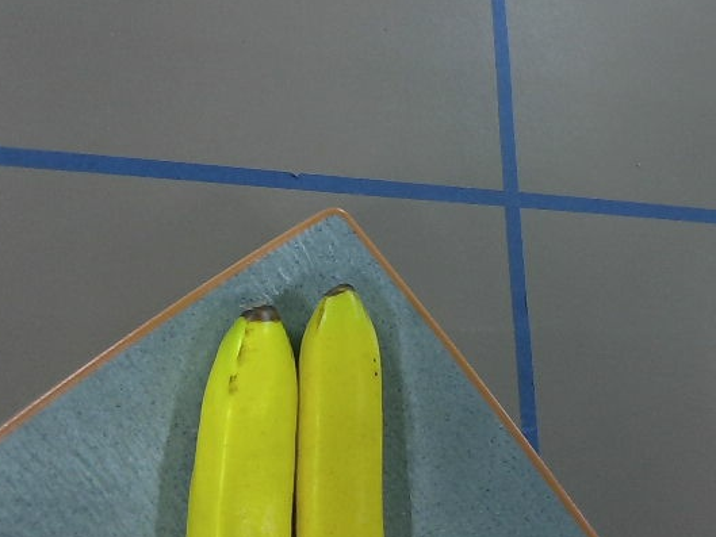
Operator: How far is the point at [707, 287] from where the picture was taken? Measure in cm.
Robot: 41.2cm
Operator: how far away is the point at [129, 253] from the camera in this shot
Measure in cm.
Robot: 32.6cm
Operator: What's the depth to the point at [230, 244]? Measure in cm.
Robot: 33.9cm
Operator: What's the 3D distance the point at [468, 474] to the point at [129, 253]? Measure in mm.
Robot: 201mm
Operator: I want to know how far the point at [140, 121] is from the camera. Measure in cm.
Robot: 34.2cm
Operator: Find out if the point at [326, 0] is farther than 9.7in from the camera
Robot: yes
